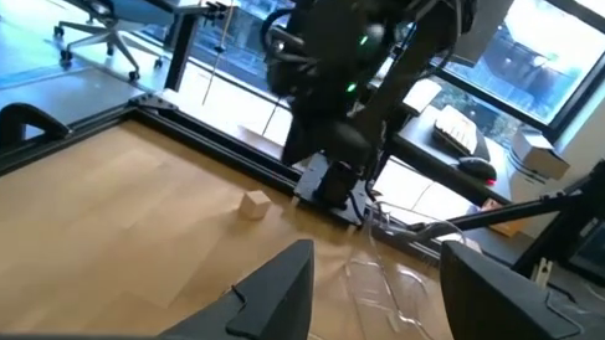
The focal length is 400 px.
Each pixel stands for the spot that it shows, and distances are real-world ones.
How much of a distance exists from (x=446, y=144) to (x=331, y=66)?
822 millimetres

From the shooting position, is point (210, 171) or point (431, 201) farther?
point (431, 201)

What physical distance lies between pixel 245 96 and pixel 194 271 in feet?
9.539

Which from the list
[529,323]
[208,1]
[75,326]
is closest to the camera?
[529,323]

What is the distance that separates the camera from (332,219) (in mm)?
696

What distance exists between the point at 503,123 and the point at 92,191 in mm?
3505

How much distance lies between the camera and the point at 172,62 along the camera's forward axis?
2385mm

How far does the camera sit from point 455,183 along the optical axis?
3.346ft

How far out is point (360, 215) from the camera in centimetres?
70.7

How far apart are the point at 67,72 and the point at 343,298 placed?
277.2cm

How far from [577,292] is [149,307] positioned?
3540 millimetres

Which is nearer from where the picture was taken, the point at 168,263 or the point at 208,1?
the point at 168,263

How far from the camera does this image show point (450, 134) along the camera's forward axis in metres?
1.160

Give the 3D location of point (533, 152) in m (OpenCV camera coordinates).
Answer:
(1.868, -0.149, 3.082)

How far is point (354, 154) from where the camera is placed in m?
0.483

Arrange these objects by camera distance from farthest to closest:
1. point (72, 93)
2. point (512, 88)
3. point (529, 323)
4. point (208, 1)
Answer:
point (512, 88), point (72, 93), point (208, 1), point (529, 323)

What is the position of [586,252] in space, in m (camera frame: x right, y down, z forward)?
(2.398, 0.693, 3.121)

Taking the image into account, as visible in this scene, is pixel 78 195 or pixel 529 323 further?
pixel 78 195

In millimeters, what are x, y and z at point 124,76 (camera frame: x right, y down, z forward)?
(-1246, -660, 2995)

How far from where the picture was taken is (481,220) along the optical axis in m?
0.657

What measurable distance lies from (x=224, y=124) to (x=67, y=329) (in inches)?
19.90

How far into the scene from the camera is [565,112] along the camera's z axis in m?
3.204

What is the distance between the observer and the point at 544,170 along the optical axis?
3.078m
